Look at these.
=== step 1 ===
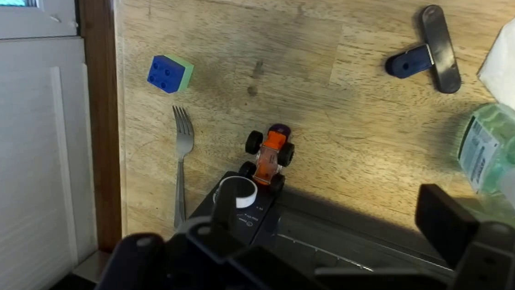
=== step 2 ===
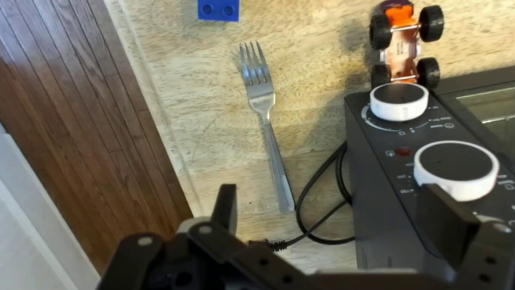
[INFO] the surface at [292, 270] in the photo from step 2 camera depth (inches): 3.5
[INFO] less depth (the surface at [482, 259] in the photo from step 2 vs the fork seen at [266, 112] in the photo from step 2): surface at [482, 259] in the photo from step 2
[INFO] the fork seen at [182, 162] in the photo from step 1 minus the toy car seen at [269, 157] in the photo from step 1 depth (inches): 2.8
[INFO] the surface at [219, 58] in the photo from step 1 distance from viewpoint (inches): 16.0
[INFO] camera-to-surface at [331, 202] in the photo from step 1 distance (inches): 16.5
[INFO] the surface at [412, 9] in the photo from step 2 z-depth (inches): 11.1
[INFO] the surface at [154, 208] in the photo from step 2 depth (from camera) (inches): 60.9
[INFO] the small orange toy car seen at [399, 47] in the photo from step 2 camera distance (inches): 11.6
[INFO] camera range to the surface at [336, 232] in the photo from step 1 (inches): 14.3
